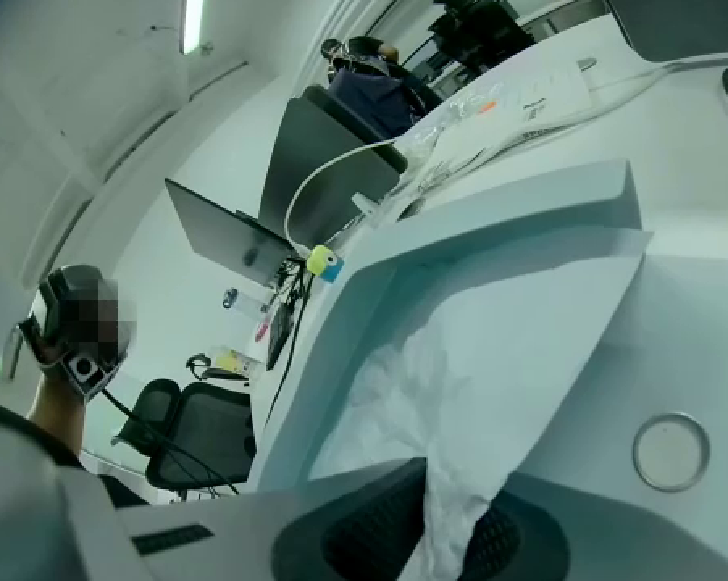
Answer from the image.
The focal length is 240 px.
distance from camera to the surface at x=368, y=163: 44.8 cm
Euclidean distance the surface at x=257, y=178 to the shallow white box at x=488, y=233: 354.6 cm
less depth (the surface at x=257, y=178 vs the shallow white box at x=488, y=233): the shallow white box at x=488, y=233
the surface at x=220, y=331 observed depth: 263.8 cm
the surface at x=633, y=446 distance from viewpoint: 4.1 cm
